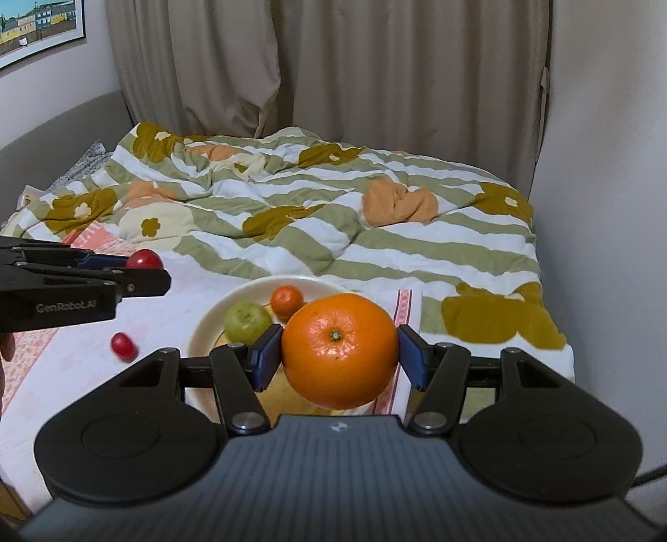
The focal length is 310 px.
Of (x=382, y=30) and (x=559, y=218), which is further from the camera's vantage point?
(x=382, y=30)

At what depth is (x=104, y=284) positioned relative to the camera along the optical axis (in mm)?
114

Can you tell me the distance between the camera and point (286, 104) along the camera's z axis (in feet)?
4.247

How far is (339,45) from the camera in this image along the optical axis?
1096 mm

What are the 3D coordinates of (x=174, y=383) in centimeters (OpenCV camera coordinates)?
(-4.2, 3.3, 6.8)

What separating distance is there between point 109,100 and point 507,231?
1972 millimetres

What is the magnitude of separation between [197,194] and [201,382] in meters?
1.005

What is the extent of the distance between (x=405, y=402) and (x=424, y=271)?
0.438m

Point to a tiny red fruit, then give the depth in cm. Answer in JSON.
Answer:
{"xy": [123, 346], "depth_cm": 28.7}

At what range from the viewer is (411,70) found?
105.9 centimetres

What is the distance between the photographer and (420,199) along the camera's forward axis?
84.8 centimetres

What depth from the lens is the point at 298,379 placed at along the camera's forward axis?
0.118 meters

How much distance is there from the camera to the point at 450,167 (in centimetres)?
109.7

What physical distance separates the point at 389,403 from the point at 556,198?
37.77 inches

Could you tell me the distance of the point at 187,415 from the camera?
0.054m

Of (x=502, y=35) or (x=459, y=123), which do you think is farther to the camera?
(x=459, y=123)

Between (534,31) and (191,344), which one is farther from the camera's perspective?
(534,31)

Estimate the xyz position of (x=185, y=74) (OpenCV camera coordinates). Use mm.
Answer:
(-736, -880, 1192)
